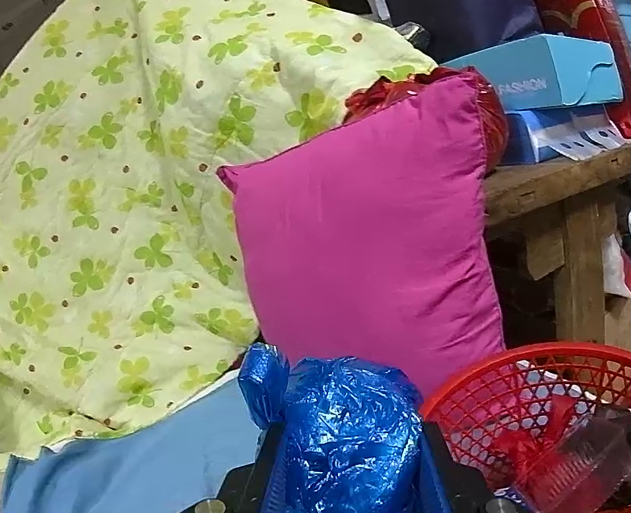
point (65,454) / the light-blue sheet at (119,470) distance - 13.0 cm
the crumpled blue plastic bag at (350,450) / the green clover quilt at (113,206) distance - 106.9 cm
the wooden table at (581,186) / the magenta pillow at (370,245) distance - 32.6 cm
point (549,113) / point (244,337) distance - 79.4 cm
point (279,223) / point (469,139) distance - 24.0 cm
